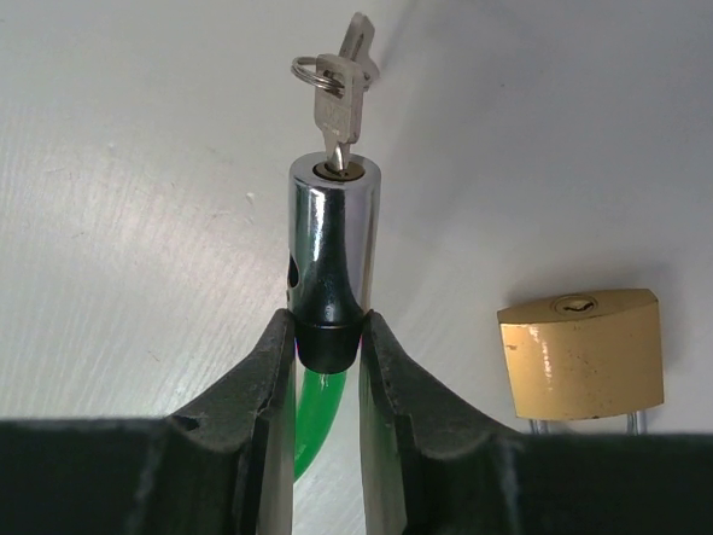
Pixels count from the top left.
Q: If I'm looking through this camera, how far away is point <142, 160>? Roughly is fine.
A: ~0.18 metres.
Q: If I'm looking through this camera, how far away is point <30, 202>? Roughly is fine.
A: ~0.20 metres.
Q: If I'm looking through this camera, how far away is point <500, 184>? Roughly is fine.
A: ~0.17 metres.
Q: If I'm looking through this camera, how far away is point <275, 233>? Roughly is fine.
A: ~0.19 metres.
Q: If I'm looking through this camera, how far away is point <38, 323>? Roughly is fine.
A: ~0.22 metres.
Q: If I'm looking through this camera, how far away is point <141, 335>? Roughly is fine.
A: ~0.21 metres.
